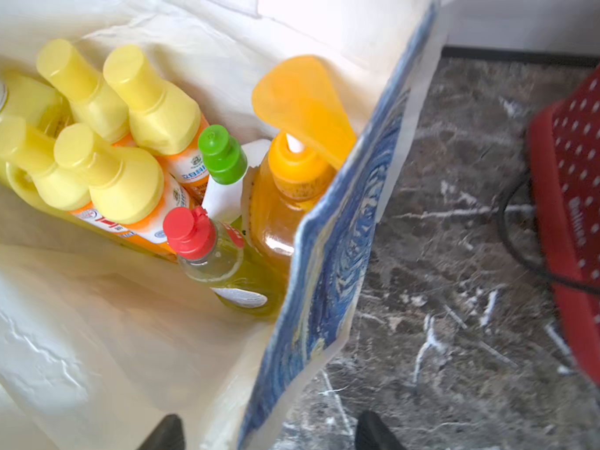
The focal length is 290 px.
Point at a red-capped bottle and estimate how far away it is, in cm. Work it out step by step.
Pixel: (216, 258)
Opposite edges: (205, 285), (242, 236)
Size in pixels = sqrt((242 - 205)**2 + (285 - 236)**2) = 61 px
Actual size ~ 4.3 cm
Distance = focal length * actual size / size in pixels = 290 * 4.3 / 61 = 20.4 cm
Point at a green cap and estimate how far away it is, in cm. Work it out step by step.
Pixel: (225, 159)
Opposite edges: (204, 164), (239, 144)
Size in pixels = sqrt((239 - 204)**2 + (164 - 144)**2) = 40 px
Actual size ~ 2.7 cm
Distance = focal length * actual size / size in pixels = 290 * 2.7 / 40 = 19.6 cm
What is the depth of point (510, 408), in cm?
29.8
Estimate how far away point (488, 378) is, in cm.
30.7
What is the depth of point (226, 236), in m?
0.200
